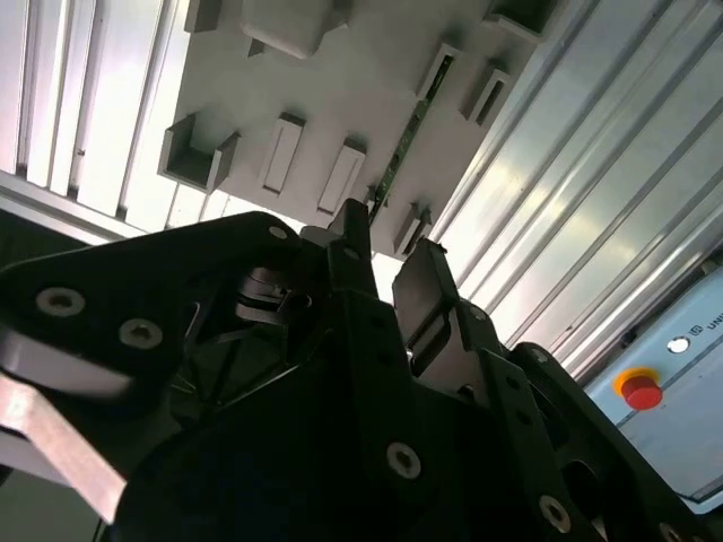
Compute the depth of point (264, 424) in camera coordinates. ~7.0 centimetres
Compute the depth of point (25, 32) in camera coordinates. ~29.7 centimetres
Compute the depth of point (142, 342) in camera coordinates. ~7.0 centimetres
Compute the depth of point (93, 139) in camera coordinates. ~33.4 centimetres
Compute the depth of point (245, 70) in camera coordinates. ~29.5 centimetres
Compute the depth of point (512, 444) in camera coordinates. ~7.7 centimetres
